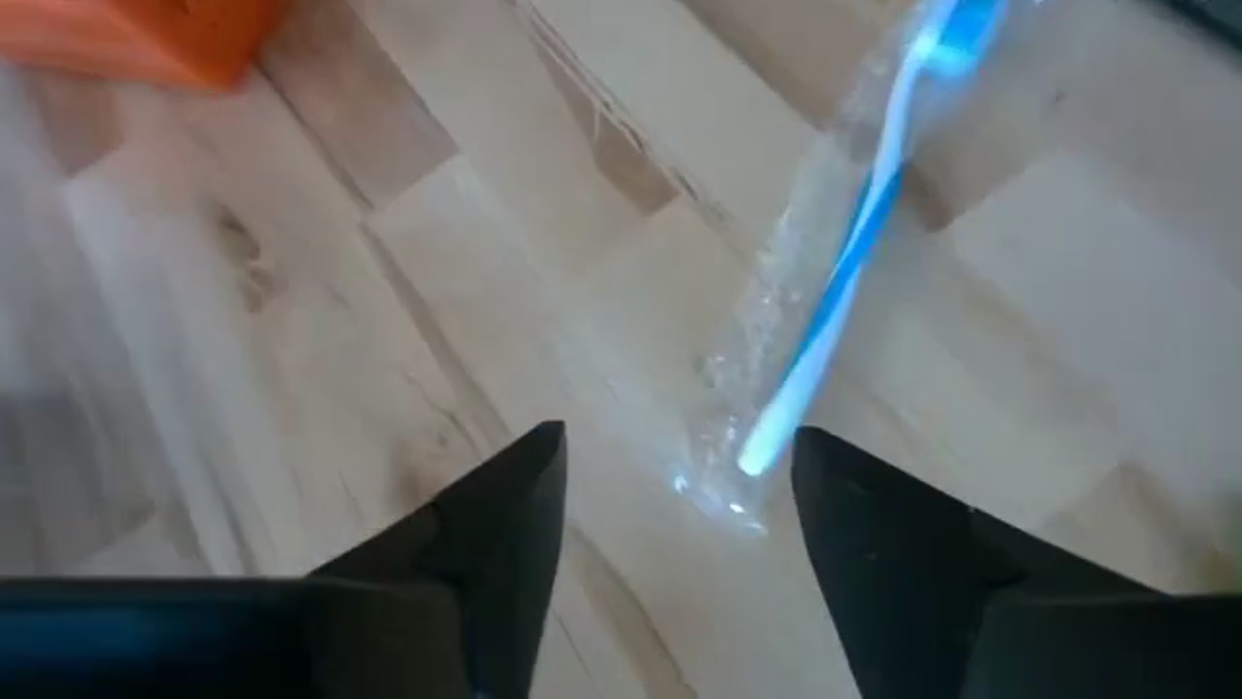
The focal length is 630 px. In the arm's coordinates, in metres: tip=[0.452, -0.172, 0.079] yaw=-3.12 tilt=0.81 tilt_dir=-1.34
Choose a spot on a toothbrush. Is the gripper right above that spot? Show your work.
Toothbrush: at (951, 41)
Where the gripper would land: (713, 522)
Offset right in the picture ≈ 0.078 m
Offset up in the picture ≈ 0.128 m
Picture right, in the arm's axes = (cos(yaw), sin(yaw)) = (cos(-3.12), sin(-3.12)) = (-1.000, -0.022)
Picture up, in the arm's axes = (-sin(yaw), cos(yaw)) = (0.022, -1.000)
Move = offset right × picture right + offset up × picture up = 0.078 × (-1.000, -0.022) + 0.128 × (0.022, -1.000) = (-0.075, -0.130) m
Goal = tip + move = (0.452, -0.172) + (-0.075, -0.130) = (0.377, -0.302) m
Distance to move = √((-0.075)² + (-0.130)²) = 0.150 m
Lined up (within 0.02 m)? 0.150 ≥ 0.02, so no
